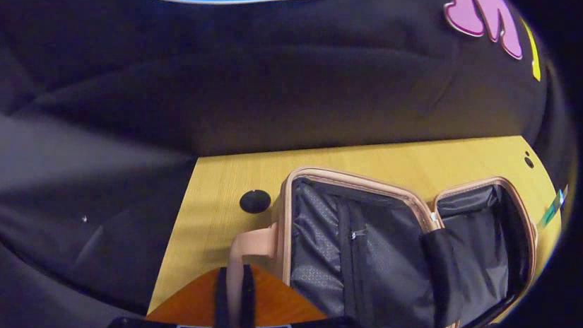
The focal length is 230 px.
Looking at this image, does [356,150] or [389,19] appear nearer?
[389,19]

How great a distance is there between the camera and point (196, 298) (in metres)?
0.086

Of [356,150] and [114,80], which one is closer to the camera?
[114,80]

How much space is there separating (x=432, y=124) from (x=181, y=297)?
1.556 ft

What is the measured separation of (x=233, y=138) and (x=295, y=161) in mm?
112

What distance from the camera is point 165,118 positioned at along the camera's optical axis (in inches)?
11.59

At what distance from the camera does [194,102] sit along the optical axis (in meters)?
0.283

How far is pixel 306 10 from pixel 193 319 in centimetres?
28.7

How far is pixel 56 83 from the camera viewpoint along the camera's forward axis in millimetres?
167

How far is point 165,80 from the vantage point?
0.778 feet

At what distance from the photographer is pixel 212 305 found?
0.082 meters

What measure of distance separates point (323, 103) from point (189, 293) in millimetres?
301

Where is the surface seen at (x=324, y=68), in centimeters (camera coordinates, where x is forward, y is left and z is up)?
(26.1, -4.6, 13.3)

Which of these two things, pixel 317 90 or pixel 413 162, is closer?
pixel 317 90

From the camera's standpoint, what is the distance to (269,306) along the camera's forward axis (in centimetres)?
8.6

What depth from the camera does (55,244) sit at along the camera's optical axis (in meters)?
0.238

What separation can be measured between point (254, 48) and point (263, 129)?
6.20 inches

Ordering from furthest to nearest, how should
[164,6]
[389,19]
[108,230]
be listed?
[108,230] → [389,19] → [164,6]

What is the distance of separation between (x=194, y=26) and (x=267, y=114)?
0.176 meters

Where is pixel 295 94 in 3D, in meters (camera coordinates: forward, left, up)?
(0.298, -0.009, 0.106)

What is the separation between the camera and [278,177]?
0.364 meters

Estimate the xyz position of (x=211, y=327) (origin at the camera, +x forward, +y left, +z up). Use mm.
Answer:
(63, 26, -73)

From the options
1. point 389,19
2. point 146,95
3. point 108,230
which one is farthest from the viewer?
point 108,230
